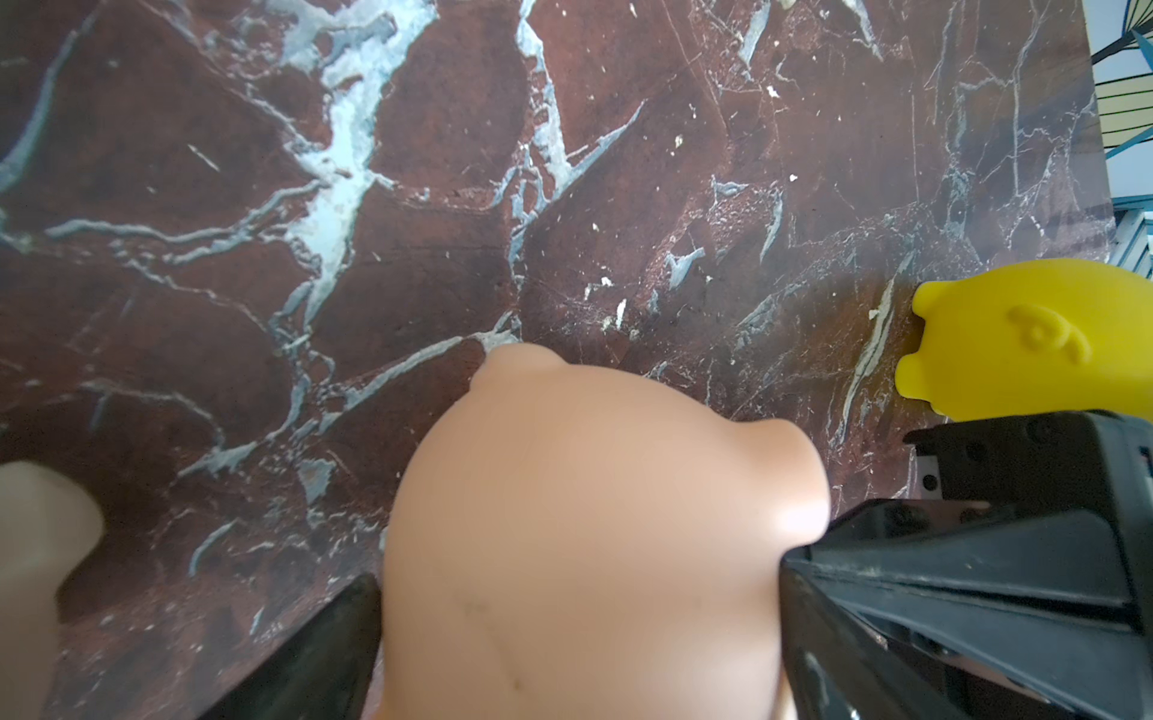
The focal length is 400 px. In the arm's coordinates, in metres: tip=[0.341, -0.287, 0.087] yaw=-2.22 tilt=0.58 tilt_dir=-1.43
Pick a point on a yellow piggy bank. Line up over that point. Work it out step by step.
Yellow piggy bank: pixel (1022, 342)
Spot straight below the gripper: (575, 586)
Error right in the image ≈ 0.246 m
Error up in the image ≈ 0.050 m
Image right, in the arm's axes = (cos(yaw), sin(yaw)) = (cos(-2.22), sin(-2.22)) = (-0.605, -0.797)
Image up, in the arm's axes = (-sin(yaw), cos(yaw)) = (0.797, -0.605)
Move = error right × image right + error up × image up = 0.246 × (-0.605, -0.797) + 0.050 × (0.797, -0.605) = (-0.109, -0.226) m
Goal = tip + move = (0.341, -0.287) + (-0.109, -0.226) = (0.232, -0.513) m
Distance to move = √((-0.109)² + (-0.226)²) = 0.251 m
Lined up to begin with (within 0.02 m)? 0.251 ≥ 0.02, so no
